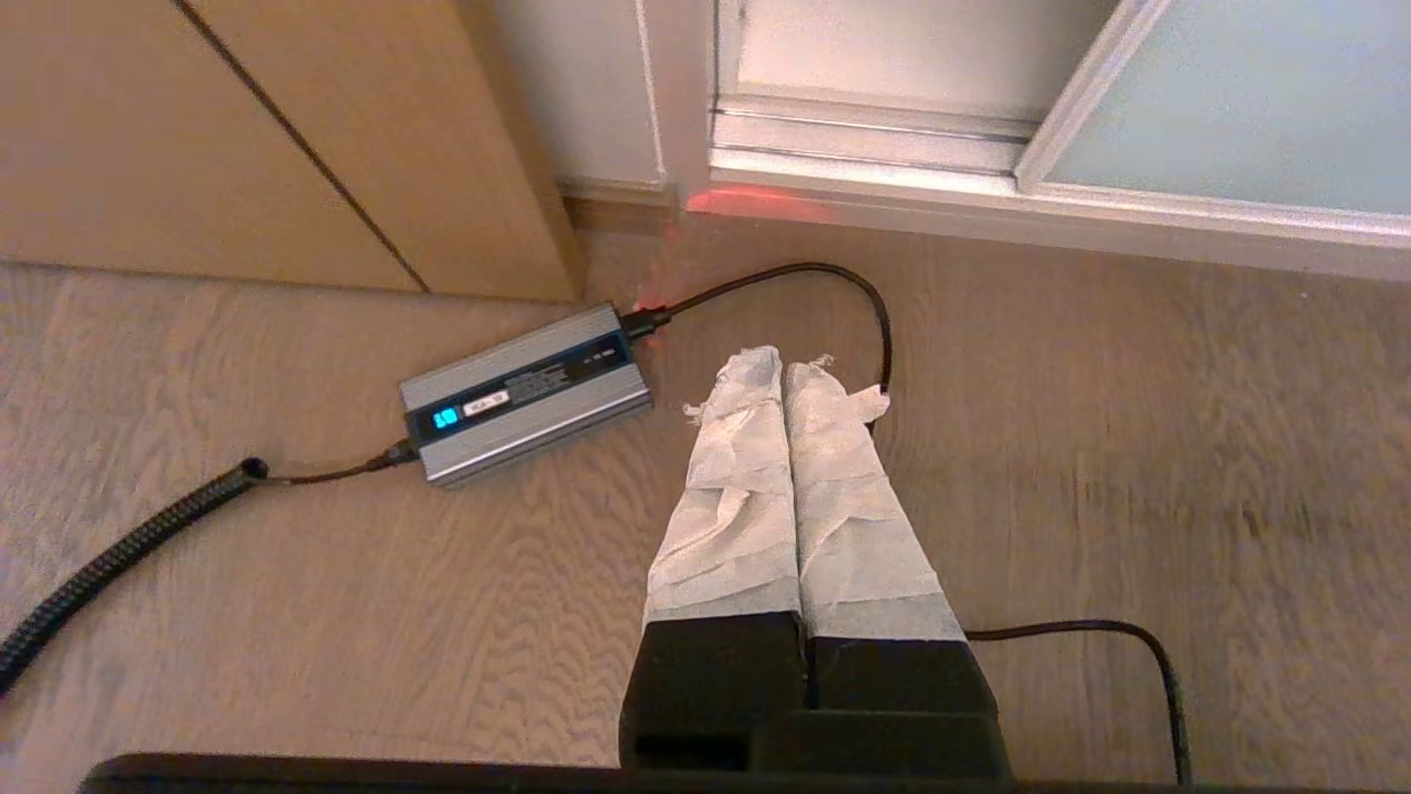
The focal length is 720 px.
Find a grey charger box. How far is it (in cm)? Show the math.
Location: (551, 384)
Opposite edges: (414, 439), (630, 355)
Size in pixels = √((630 - 414)² + (439 - 355)²) = 232 px
True size ≈ 22.4 cm
Depth = focal length · true size / size in pixels = 720 · 22.4 / 232 = 69.5 cm
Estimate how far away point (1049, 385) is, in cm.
76.5
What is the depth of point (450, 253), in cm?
68.6
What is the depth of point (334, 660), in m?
0.693
